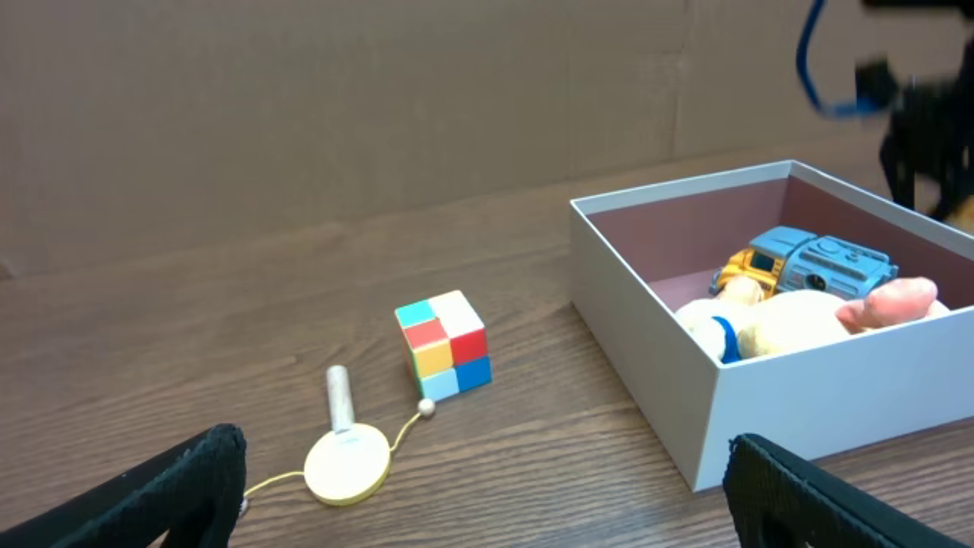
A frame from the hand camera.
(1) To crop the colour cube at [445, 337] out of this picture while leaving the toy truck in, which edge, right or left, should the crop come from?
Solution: left
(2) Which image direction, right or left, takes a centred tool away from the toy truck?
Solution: left
